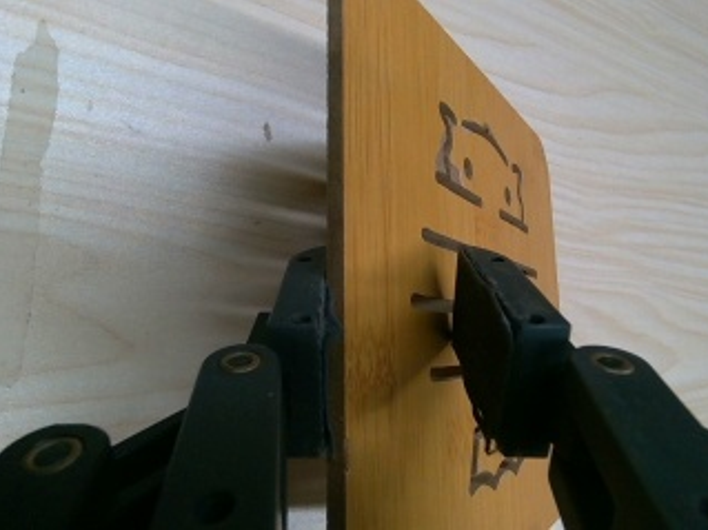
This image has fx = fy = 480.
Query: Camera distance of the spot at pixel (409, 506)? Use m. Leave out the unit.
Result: 0.085
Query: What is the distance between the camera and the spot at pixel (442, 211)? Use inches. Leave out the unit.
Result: 4.5
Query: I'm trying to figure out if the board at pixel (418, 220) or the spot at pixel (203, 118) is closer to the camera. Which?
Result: board at pixel (418, 220)
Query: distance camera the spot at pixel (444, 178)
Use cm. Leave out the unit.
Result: 11.7
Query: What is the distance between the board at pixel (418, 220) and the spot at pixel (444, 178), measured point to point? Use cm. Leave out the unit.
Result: 2.2
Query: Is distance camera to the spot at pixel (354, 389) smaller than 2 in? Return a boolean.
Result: False
